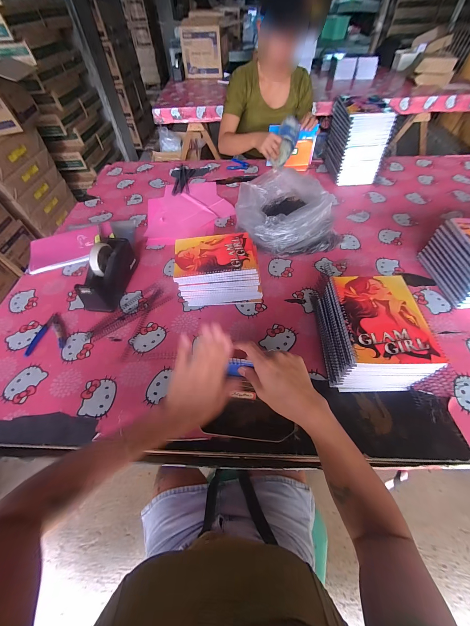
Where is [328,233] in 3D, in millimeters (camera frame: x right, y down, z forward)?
(296, -253, 745)

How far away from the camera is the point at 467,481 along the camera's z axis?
1083 millimetres

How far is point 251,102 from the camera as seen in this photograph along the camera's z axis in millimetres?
1070

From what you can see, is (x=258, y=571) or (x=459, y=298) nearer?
(x=258, y=571)

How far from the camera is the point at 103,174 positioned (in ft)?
3.730

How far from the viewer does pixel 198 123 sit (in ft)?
6.064

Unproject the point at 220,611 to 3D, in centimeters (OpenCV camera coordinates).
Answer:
(-1.2, 26.0, 20.5)

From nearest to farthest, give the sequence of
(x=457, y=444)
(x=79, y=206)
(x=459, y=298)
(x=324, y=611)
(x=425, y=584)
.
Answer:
1. (x=324, y=611)
2. (x=425, y=584)
3. (x=457, y=444)
4. (x=459, y=298)
5. (x=79, y=206)

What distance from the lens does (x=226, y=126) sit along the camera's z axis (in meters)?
1.084

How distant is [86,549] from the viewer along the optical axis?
1035 mm

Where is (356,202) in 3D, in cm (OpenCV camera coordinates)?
(47.0, -42.7, 91.1)

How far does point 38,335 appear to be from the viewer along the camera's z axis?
0.601 metres

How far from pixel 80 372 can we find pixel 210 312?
330mm

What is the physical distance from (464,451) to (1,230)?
101.67 inches

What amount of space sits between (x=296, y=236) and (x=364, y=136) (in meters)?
0.546

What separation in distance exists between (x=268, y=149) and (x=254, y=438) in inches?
40.50

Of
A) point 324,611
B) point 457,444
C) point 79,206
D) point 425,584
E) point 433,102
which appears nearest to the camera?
point 324,611

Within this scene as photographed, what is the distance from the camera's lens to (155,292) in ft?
2.201

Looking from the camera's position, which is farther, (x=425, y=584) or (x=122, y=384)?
(x=122, y=384)

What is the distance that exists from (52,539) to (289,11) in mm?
2684

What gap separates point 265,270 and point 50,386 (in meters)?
0.607

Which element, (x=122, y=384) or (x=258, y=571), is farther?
(x=122, y=384)

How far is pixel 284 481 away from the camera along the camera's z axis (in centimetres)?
54.8
